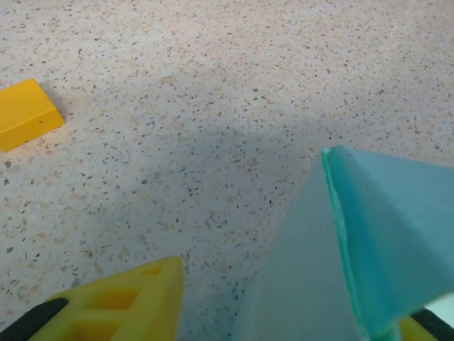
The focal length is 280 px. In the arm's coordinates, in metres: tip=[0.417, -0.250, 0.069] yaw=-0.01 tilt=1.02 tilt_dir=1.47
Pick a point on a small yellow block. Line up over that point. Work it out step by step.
Small yellow block: pixel (29, 115)
Where the gripper would land: (215, 293)
Gap right in the picture ≈ -0.114 m
Gap up in the picture ≈ 0.091 m
Picture right, in the arm's axes = (cos(yaw), sin(yaw)) = (cos(-0.01), sin(-0.01)) = (1.000, -0.010)
Picture up, in the arm's axes = (-sin(yaw), cos(yaw)) = (0.010, 1.000)
Move = gap right × picture right + gap up × picture up = -0.114 × (1.000, -0.010) + 0.091 × (0.010, 1.000) = (-0.113, 0.092) m
Goal = tip + move = (0.417, -0.250) + (-0.113, 0.092) = (0.304, -0.158) m
Length of the move = √((-0.113)² + 0.092²) = 0.146 m
Lined up before the move (within 0.02 m)? 0.146 ≥ 0.02, so no
